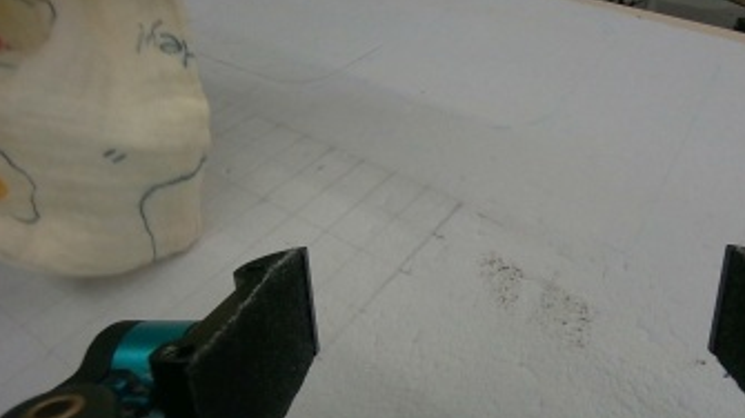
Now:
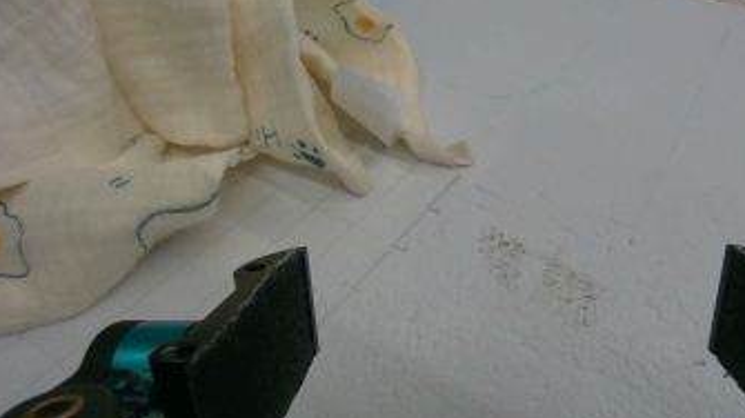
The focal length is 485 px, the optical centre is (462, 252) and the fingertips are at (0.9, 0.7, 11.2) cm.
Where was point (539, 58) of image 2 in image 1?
[539, 90]
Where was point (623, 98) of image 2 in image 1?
[619, 129]
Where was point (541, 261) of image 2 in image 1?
[539, 285]
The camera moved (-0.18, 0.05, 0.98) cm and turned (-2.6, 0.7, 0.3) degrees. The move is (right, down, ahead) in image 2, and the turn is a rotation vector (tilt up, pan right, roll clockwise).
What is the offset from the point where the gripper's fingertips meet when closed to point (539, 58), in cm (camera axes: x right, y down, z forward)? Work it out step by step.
In image 1: (539, 90)
Lens distortion: small
With the camera's turn undone = (539, 90) rotated by (2.6, -0.7, -0.3) degrees = (533, 65)
Disparity in y = 65 - 58 = 7 px, too small to triangulate
Estimated depth ~ 27.6 cm
Right of the camera = (x - centre x) * depth / focal length = (539 - 462) * 27.6 / 485 = 4.4 cm
Down from the camera = (y - centre y) * depth / focal length = (58 - 252) * 27.6 / 485 = -11.0 cm
Offset = (right, down, depth) - fingertips = (4.4, -11.0, 27.6) - (0.9, 0.7, 11.2) = (3.5, -11.7, 16.4) cm
If I closed now, would that point be between the fingertips? no
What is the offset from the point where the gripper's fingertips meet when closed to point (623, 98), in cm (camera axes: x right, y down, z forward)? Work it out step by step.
In image 1: (619, 129)
Lens distortion: small
With the camera's turn undone = (619, 129) rotated by (2.6, -0.7, -0.3) degrees = (614, 105)
Disparity in x = 614 - 623 = -9 px, too small to triangulate
Estimated depth ~ 25.3 cm
Right of the camera = (x - centre x) * depth / focal length = (623 - 462) * 25.3 / 485 = 8.4 cm
Down from the camera = (y - centre y) * depth / focal length = (98 - 252) * 25.3 / 485 = -8.0 cm
Offset = (right, down, depth) - fingertips = (8.4, -8.0, 25.3) - (0.9, 0.7, 11.2) = (7.5, -8.7, 14.1) cm
If I closed now, would that point be between the fingertips? no
